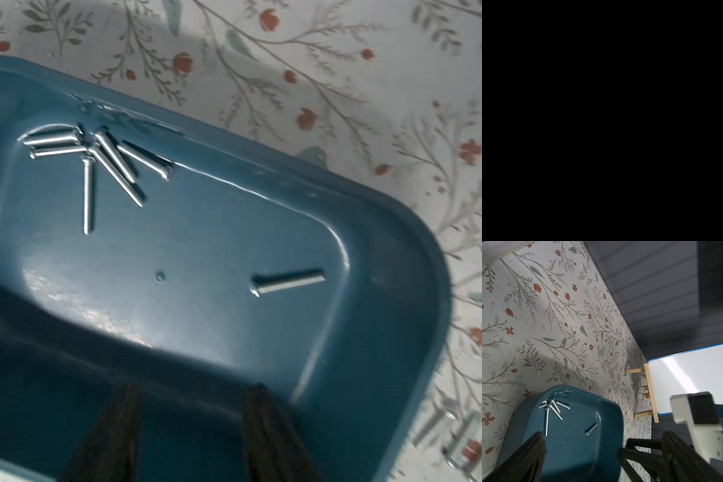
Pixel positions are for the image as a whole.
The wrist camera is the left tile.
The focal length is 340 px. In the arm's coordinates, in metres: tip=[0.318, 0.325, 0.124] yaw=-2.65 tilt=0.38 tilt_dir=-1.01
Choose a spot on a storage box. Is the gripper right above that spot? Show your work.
Storage box: pixel (399, 311)
Where the gripper would land: (202, 281)
Error right in the picture ≈ 0.101 m
Error up in the picture ≈ -0.003 m
Picture right, in the arm's axes = (cos(yaw), sin(yaw)) = (cos(-2.65), sin(-2.65)) = (-0.882, -0.472)
Picture up, in the arm's axes = (-sin(yaw), cos(yaw)) = (0.472, -0.882)
Move = error right × picture right + error up × picture up = 0.101 × (-0.882, -0.472) + (-0.003) × (0.472, -0.882) = (-0.090, -0.045) m
Target = tip + move = (0.318, 0.325) + (-0.090, -0.045) = (0.228, 0.280) m
Length of the move = √((-0.090)² + (-0.045)²) = 0.101 m
Lined up (within 0.02 m)? 0.101 ≥ 0.02, so no
